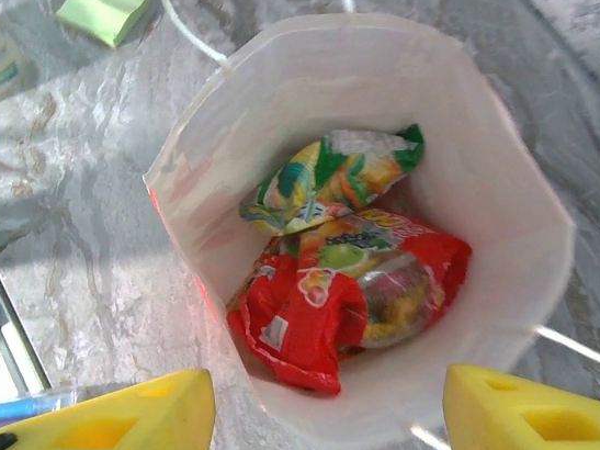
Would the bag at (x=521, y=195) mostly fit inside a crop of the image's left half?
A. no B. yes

A

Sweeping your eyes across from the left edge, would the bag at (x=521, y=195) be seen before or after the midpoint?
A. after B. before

A

